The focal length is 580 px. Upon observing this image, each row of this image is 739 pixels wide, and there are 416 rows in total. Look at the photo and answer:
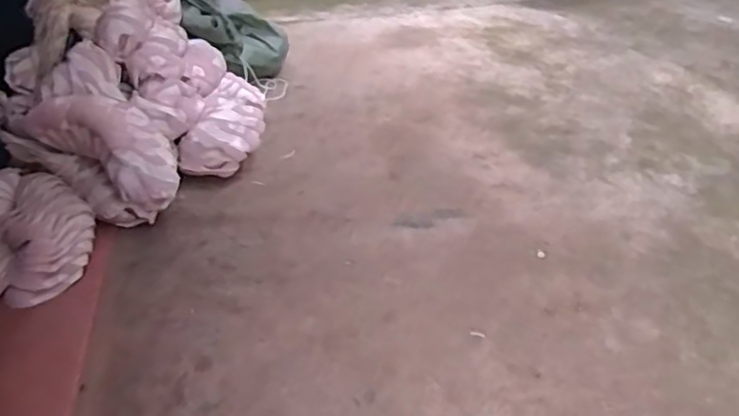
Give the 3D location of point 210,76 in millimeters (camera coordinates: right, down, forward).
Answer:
(-503, -410, 1882)

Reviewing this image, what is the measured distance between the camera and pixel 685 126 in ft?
6.766

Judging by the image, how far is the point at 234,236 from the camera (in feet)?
5.142

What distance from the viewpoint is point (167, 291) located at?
4.692 ft

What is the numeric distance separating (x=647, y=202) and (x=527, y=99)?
0.704 metres

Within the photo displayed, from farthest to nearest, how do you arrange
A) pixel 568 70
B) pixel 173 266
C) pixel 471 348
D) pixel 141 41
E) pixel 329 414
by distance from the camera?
pixel 568 70 > pixel 141 41 > pixel 173 266 > pixel 471 348 > pixel 329 414

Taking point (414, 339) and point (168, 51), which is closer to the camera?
point (414, 339)

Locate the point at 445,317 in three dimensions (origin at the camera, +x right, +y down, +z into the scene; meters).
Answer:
(0.176, 0.252, 1.311)

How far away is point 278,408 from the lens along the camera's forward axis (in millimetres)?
1137

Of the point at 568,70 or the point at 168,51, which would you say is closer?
the point at 168,51

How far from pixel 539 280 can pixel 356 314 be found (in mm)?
468

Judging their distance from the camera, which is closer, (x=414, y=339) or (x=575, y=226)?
(x=414, y=339)

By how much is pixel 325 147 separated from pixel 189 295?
754 millimetres

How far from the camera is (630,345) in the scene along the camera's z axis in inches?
48.39

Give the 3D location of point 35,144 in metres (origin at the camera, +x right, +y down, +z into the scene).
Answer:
(-0.904, -0.168, 1.602)

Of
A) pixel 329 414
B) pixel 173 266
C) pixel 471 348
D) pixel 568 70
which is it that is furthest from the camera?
pixel 568 70

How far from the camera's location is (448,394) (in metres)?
1.139

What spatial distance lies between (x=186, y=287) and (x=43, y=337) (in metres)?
0.331

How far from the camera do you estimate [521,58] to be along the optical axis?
2.657 m

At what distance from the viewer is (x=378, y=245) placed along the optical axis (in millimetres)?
1518

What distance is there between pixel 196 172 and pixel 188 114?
173 mm

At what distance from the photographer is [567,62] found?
2589mm

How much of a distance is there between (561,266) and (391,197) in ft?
1.734
